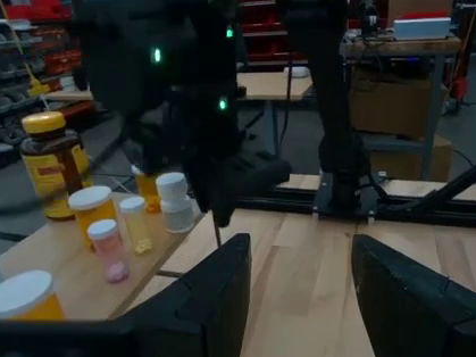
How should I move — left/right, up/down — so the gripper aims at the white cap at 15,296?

0.197 meters to the left and 0.106 meters down

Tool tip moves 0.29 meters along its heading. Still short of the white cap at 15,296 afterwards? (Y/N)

N

